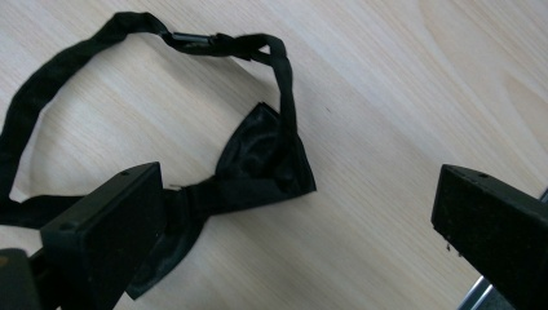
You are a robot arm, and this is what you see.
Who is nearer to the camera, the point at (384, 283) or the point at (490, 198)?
point at (490, 198)

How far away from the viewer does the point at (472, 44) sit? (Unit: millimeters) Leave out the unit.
154

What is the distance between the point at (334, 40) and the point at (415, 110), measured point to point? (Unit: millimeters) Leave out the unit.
57

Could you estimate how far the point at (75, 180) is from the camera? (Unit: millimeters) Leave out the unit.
131

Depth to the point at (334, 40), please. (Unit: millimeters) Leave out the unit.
145

